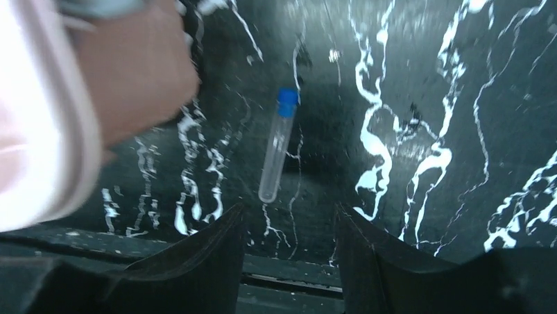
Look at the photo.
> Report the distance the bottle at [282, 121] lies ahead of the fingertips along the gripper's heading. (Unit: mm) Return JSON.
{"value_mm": 83}
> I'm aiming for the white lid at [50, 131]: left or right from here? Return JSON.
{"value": "left"}
